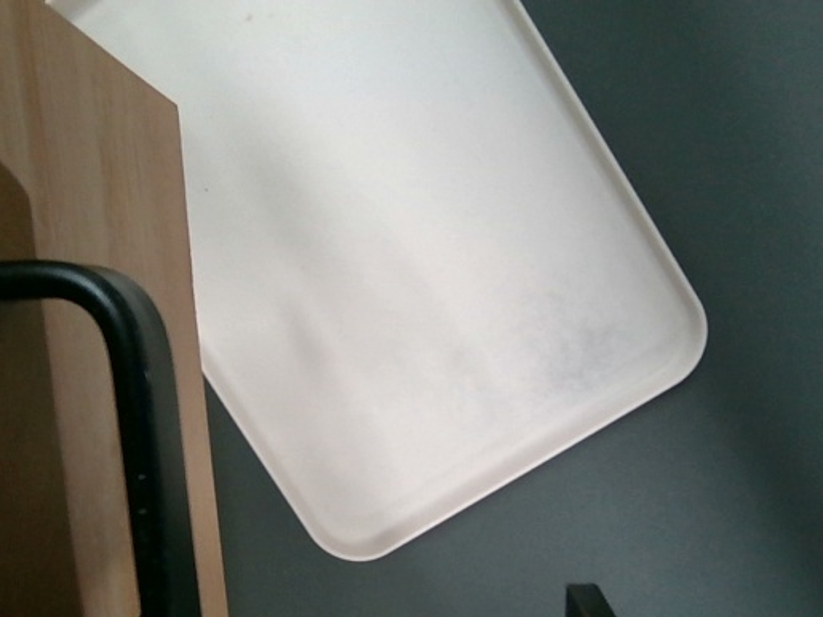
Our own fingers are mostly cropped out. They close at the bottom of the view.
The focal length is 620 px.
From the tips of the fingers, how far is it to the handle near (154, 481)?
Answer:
about 70 millimeters
